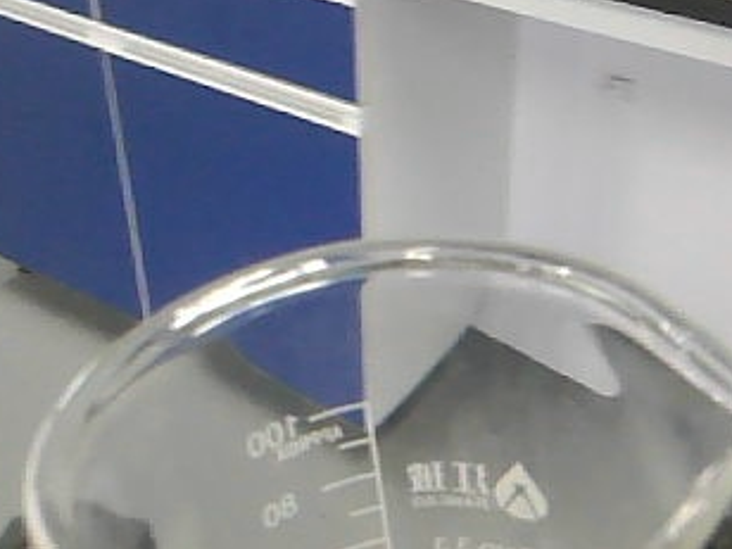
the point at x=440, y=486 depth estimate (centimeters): 14.2
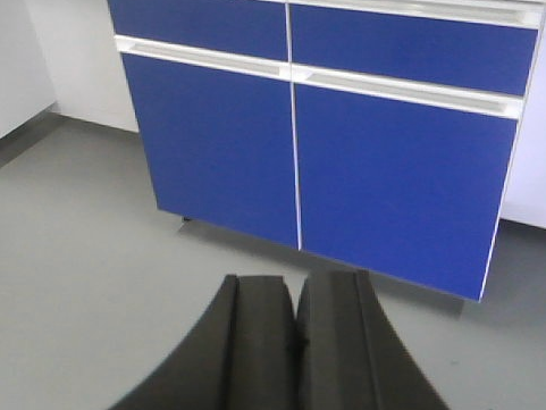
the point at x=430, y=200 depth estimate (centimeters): 101.9
